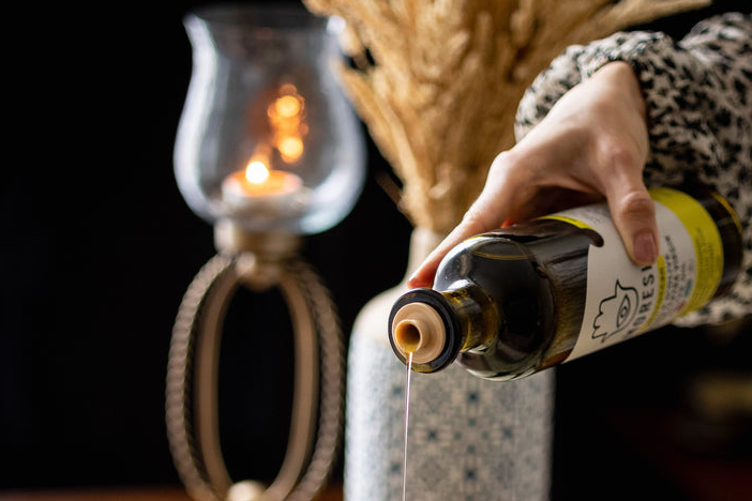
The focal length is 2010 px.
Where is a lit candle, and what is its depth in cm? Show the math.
Pixel: (260, 188)
Edge pixels: (221, 191), (302, 187)
Size in the image = sqrt((302 - 221)^2 + (191 - 187)^2) = 81 px
True size ≈ 5.7 cm
Distance = focal length * true size / size in the image = 2010 * 5.7 / 81 = 141.4 cm
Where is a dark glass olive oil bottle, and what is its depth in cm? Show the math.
Pixel: (566, 288)
Edge pixels: (389, 336), (739, 237)
Size in the image = sqrt((739 - 389)^2 + (336 - 237)^2) = 364 px
True size ≈ 17.5 cm
Distance = focal length * true size / size in the image = 2010 * 17.5 / 364 = 96.6 cm
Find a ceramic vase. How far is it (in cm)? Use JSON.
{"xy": [441, 452], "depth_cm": 130.2}
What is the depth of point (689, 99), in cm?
107.7
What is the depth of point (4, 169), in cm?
201.6
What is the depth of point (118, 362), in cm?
213.7
